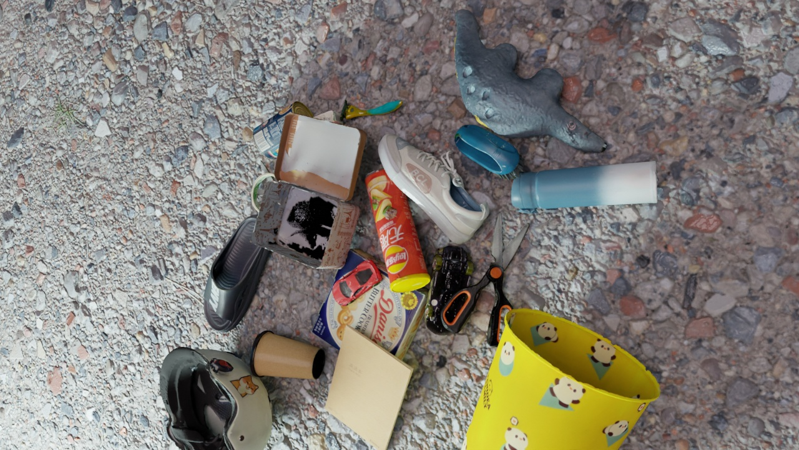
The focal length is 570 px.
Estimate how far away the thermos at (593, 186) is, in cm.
90.3
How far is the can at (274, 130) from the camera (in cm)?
113.9
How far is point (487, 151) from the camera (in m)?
0.918
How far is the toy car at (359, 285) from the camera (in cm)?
103.9
